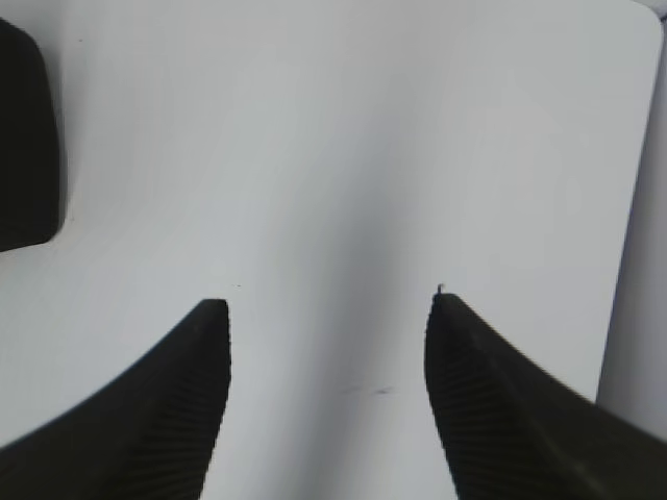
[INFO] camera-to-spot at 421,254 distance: 434 mm
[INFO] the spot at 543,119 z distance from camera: 451 mm
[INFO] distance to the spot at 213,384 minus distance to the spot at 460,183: -337 mm
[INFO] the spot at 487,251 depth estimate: 440 mm
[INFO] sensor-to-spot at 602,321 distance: 451 mm
